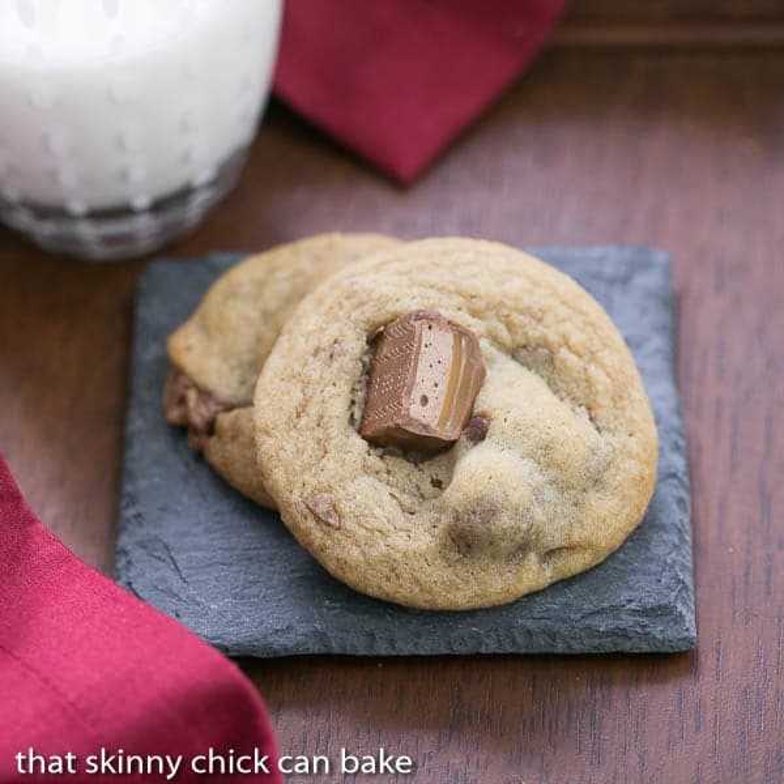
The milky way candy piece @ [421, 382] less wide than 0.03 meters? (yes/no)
Yes
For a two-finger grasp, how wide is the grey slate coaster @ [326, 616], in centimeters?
10.1
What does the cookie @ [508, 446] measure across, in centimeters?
6.9
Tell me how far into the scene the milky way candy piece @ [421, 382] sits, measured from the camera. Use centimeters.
36.5
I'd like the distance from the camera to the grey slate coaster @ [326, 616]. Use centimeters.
37.9
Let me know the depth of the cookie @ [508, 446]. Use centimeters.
36.8
